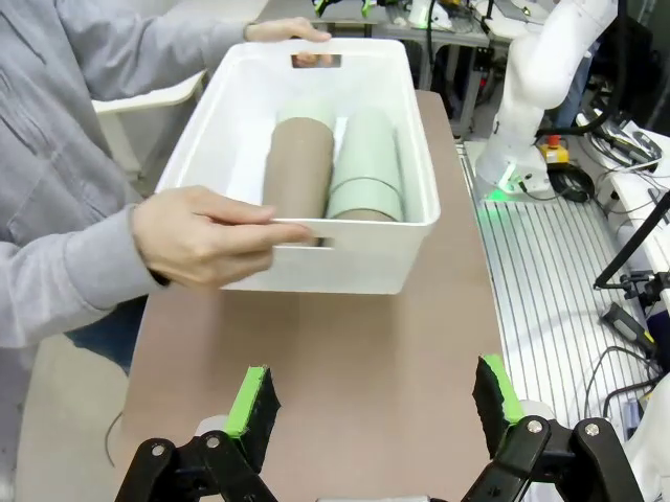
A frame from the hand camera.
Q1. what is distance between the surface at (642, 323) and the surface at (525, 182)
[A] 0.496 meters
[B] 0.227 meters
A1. [A]

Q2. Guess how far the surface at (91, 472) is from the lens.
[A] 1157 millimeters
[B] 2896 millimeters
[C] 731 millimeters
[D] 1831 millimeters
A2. [A]

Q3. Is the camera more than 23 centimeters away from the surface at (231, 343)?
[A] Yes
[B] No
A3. [A]

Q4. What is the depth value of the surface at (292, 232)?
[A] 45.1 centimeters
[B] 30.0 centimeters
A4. [B]

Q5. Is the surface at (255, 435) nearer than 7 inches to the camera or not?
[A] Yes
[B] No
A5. [A]

